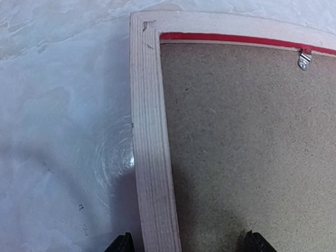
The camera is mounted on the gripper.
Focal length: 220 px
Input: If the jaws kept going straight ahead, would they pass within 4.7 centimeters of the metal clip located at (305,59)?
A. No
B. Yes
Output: A.
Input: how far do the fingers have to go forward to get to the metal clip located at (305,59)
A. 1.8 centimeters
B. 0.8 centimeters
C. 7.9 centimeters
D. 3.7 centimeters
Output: C.
